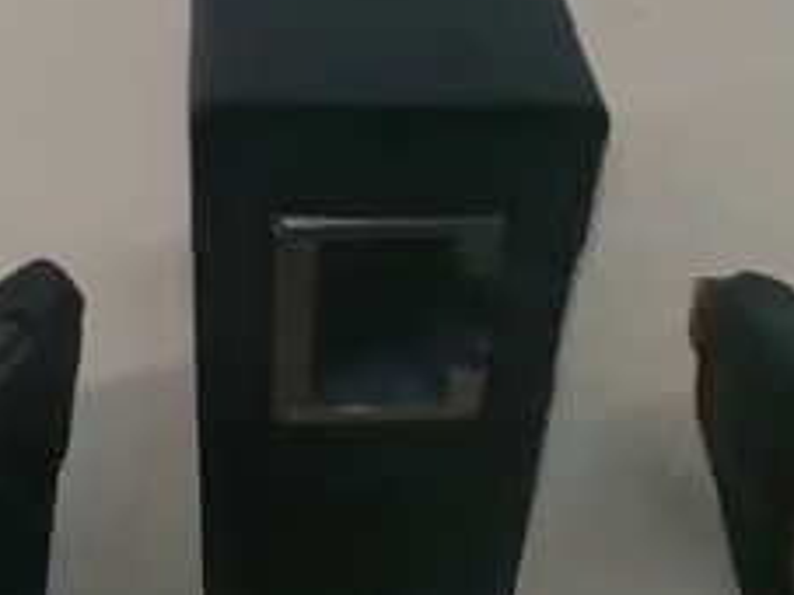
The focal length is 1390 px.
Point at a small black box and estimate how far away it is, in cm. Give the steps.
Location: (397, 106)
Opposite edges: (194, 244), (582, 244)
Apparent size = 582 - 194 = 388 px
Actual size ≈ 2.1 cm
Distance = focal length * actual size / apparent size = 1390 * 2.1 / 388 = 7.5 cm
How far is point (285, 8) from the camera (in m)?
0.077
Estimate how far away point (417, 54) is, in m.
0.074
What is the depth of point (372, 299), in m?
0.078
